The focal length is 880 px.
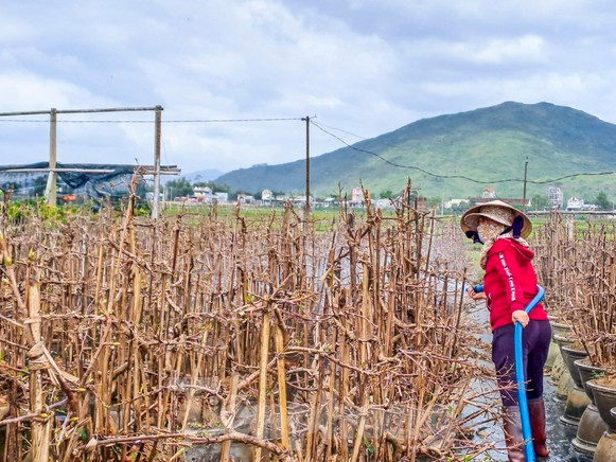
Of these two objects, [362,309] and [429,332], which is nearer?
[362,309]

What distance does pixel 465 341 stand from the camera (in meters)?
7.07

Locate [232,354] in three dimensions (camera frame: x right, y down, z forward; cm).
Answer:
(-48, 79, 568)

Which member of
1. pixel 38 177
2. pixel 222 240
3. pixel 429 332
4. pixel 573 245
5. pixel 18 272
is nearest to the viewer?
pixel 18 272

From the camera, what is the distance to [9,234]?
512 centimetres

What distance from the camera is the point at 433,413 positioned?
16.5 ft

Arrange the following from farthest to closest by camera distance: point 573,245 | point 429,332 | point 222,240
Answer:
point 573,245, point 222,240, point 429,332

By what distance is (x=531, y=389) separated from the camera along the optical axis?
579 centimetres

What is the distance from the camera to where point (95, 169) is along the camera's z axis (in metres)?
17.3

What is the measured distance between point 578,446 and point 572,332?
1936mm

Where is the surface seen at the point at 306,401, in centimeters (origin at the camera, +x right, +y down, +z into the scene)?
(-1, 95, 491)

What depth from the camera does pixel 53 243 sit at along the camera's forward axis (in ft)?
24.1

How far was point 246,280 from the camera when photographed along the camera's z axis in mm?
5056

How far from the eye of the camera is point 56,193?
55.5ft

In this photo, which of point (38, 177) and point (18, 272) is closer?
point (18, 272)

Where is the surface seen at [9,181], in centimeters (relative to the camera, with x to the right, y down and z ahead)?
(-586, -97, 1731)

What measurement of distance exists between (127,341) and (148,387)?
53 cm

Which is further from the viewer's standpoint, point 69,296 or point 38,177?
point 38,177

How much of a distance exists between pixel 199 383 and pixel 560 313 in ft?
19.1

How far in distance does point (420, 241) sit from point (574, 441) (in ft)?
8.40

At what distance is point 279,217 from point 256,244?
6.69 ft

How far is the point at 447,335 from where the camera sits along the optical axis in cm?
609

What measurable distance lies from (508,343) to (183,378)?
218cm
